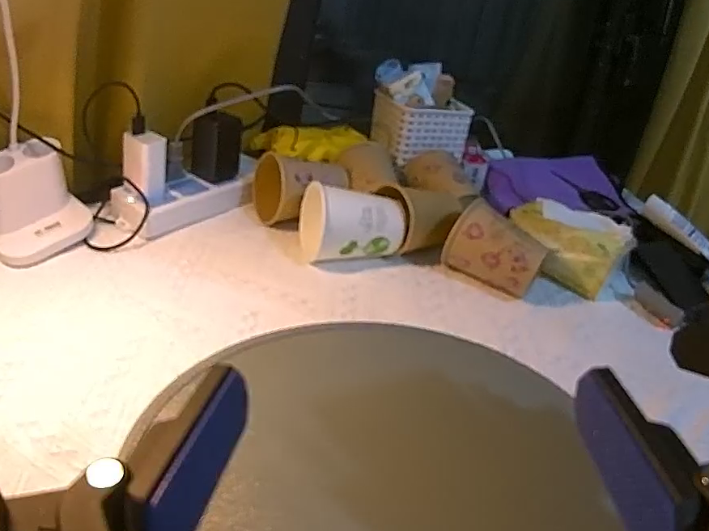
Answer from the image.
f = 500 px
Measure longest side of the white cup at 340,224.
3.9 inches
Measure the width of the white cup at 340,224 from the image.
2.4 inches
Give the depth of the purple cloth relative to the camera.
24.9 inches
